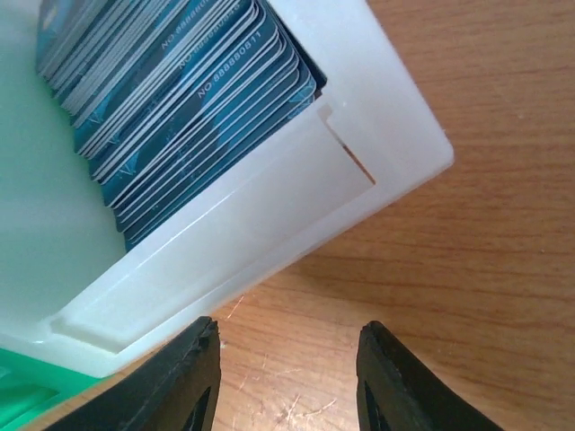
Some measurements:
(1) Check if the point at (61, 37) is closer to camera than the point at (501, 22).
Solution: no
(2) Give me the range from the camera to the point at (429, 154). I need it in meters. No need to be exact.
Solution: Maybe 0.07 m.
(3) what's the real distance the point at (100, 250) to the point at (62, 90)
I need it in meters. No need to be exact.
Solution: ~0.07 m
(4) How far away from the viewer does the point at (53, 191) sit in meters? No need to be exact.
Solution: Roughly 0.12 m.
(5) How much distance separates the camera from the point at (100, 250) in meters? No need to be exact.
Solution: Around 0.12 m.
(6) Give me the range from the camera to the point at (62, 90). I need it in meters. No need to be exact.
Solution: Its depth is about 0.14 m.
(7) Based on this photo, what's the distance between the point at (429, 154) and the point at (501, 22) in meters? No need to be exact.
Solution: Straight line: 0.05 m.
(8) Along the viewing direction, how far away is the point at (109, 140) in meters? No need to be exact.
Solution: Roughly 0.13 m.
